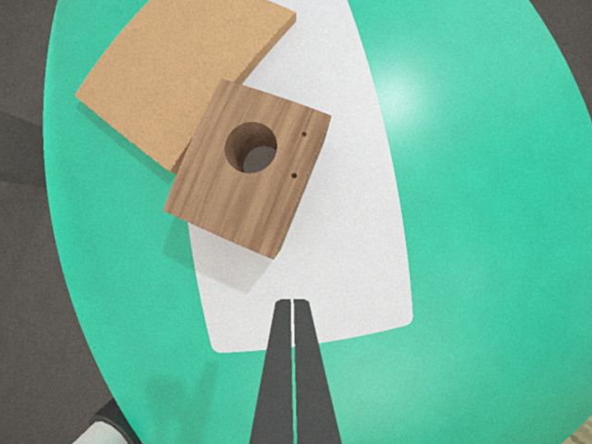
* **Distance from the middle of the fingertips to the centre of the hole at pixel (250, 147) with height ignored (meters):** 0.098
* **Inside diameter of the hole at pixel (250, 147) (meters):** 0.044
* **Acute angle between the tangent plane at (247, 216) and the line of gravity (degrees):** 90
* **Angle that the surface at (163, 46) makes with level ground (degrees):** 0
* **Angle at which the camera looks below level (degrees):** 89
